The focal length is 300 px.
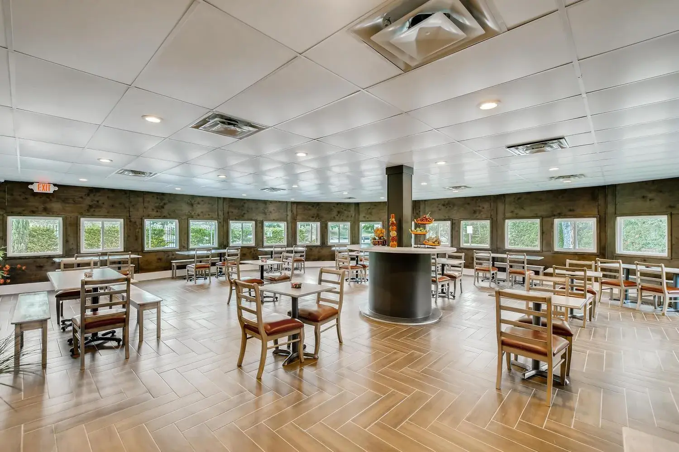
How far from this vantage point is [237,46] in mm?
1959

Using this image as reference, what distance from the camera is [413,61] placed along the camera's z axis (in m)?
2.12

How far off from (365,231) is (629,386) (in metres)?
10.5

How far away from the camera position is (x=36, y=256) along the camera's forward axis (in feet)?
24.9

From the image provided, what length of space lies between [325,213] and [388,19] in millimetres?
11338

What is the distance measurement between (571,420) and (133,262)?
10.2m

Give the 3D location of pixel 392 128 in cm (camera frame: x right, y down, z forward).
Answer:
(62, -114, 357)

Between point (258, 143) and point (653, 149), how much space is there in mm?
5779

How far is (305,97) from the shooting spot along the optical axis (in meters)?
2.73

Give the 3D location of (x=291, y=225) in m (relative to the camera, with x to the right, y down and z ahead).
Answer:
(-1.98, -0.03, 12.53)

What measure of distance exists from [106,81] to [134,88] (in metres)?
0.19

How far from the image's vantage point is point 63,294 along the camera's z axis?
179 inches

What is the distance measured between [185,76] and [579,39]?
106 inches

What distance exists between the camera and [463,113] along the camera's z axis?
3.09 metres

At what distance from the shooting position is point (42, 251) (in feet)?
25.3

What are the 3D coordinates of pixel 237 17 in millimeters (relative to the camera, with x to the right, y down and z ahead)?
(-561, -1154, 1684)

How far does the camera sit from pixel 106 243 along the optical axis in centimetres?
864

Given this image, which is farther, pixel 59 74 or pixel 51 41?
pixel 59 74

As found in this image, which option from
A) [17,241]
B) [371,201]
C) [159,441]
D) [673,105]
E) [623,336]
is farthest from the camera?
[371,201]

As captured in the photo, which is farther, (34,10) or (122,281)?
(122,281)

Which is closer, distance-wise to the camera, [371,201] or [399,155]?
[399,155]

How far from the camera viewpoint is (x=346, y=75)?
2.33 meters

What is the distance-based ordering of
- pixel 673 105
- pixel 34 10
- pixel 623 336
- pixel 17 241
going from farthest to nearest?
1. pixel 17 241
2. pixel 623 336
3. pixel 673 105
4. pixel 34 10
